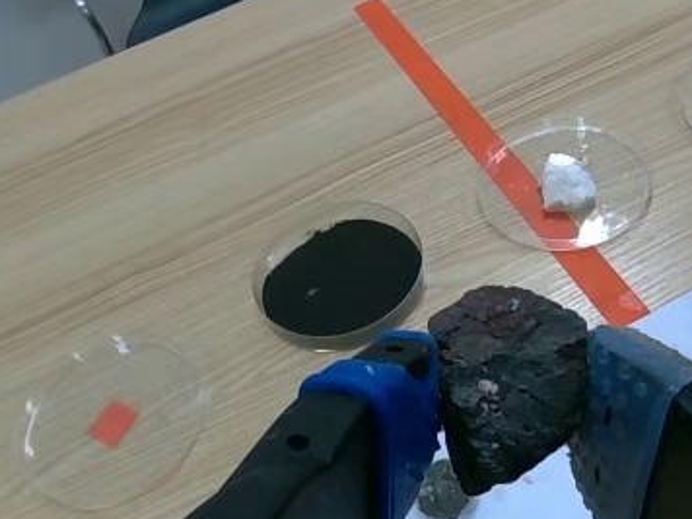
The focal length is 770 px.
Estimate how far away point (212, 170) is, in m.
0.451
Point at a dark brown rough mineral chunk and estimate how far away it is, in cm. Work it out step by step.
Pixel: (514, 380)
Edges: (442, 395), (586, 378)
Size in pixels = sqrt((586 - 442)^2 + (395 - 378)^2) = 145 px
True size: about 2.7 cm
Depth = focal length * true size / size in pixels = 770 * 2.7 / 145 = 14.3 cm
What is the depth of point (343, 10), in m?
0.523
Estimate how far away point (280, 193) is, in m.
0.432
